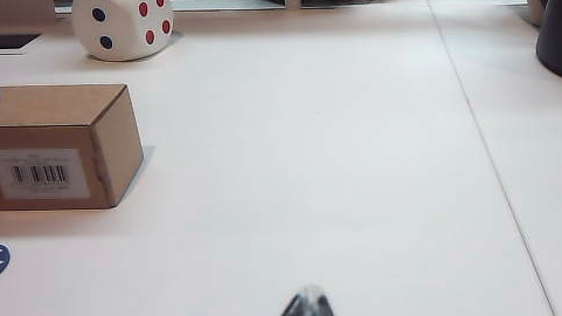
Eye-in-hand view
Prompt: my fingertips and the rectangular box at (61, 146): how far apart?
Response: I estimate 32.1 centimeters.

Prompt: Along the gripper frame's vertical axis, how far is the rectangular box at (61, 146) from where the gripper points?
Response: Shift 13.6 centimeters down.

